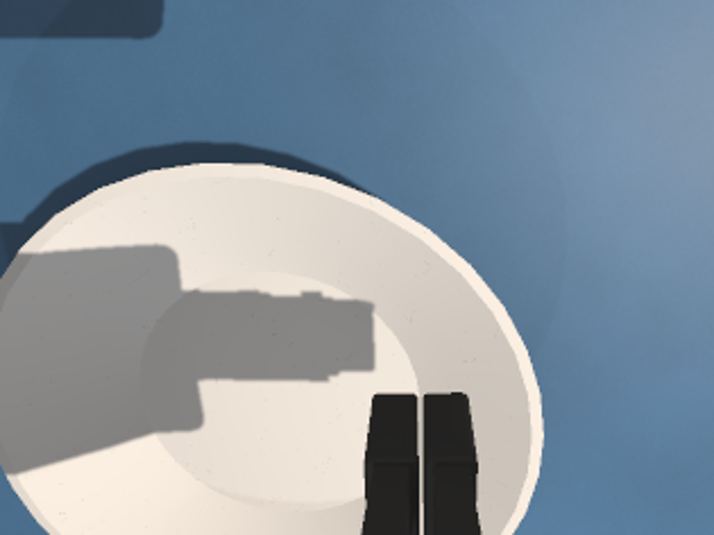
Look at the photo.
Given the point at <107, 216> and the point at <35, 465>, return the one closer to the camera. the point at <107, 216>
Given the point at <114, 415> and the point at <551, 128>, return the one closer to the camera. the point at <551, 128>
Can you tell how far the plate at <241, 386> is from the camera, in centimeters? 17 centimeters
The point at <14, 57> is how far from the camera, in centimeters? 15 centimeters
